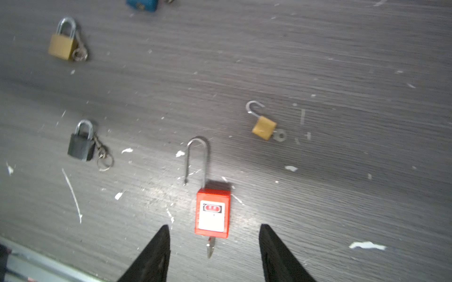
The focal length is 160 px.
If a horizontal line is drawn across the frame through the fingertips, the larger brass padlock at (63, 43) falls above it.
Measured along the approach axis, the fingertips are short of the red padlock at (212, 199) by 0.072 meters.
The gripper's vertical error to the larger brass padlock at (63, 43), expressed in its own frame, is 0.104 meters up.
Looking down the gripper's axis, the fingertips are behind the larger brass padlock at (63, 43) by 0.193 meters.
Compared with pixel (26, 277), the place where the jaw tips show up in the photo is higher.
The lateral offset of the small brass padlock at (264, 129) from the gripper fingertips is 0.057 meters to the right.
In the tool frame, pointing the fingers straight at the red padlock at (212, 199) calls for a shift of 0.002 meters to the left and 0.047 meters down.
